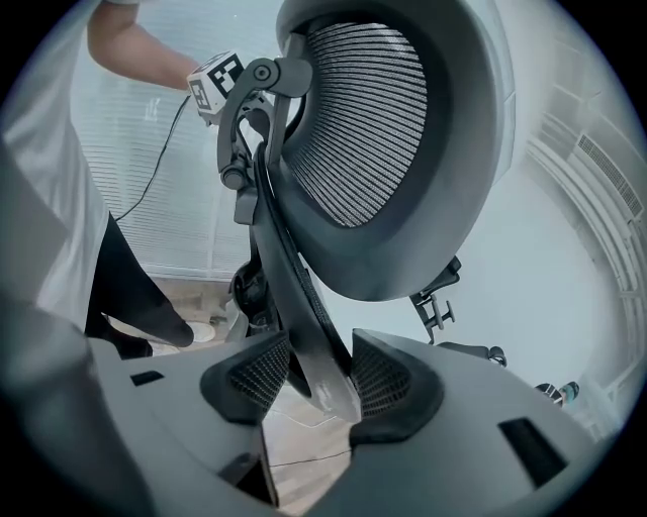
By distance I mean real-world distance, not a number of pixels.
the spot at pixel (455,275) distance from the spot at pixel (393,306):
153.8 centimeters
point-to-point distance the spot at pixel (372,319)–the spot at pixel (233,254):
93.0 centimeters
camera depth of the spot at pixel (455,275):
151.0 centimeters
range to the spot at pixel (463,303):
144.0 centimeters
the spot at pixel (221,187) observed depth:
71.6 centimeters
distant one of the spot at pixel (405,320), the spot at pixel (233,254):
The spot at pixel (233,254)
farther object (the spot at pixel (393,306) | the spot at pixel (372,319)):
The spot at pixel (393,306)
